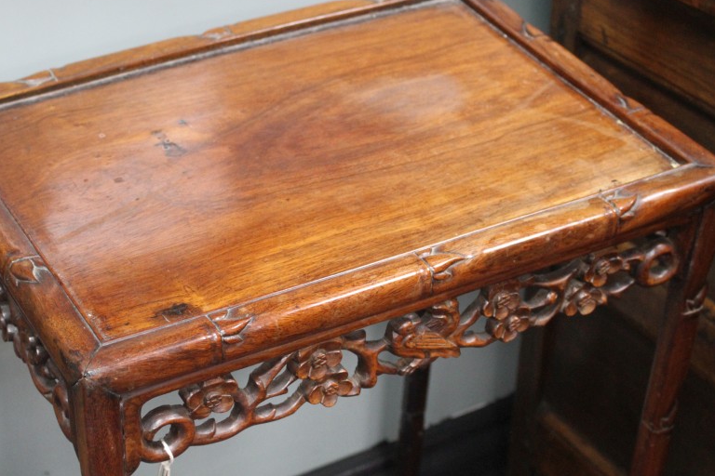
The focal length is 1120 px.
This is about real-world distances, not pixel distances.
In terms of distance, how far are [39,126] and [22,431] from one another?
46 centimetres

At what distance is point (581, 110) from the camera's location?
3.35ft

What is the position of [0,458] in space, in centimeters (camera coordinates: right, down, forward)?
(-42, 26, 129)

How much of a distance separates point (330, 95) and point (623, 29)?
0.35 metres

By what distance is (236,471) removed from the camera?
58.6 inches

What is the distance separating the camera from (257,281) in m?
0.81

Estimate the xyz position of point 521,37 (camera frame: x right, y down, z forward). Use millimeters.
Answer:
(161, -197, 1109)

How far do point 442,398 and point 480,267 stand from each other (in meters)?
0.84

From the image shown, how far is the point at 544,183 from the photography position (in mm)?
923

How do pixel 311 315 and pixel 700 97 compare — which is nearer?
pixel 311 315

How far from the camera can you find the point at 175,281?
0.81 metres

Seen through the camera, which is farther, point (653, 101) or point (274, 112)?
point (653, 101)

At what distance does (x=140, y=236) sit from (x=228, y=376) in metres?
0.13

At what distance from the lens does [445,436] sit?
168 centimetres

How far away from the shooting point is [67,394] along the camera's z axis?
30.6 inches

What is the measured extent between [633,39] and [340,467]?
74cm

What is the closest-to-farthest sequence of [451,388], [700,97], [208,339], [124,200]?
1. [208,339]
2. [124,200]
3. [700,97]
4. [451,388]

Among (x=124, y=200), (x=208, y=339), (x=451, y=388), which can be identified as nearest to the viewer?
(x=208, y=339)

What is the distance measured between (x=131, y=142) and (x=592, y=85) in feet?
1.39

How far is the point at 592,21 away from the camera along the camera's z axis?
123cm

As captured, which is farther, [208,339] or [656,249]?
[656,249]

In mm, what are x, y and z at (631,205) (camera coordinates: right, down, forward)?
(216, -25, 897)

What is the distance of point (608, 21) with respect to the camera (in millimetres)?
1204
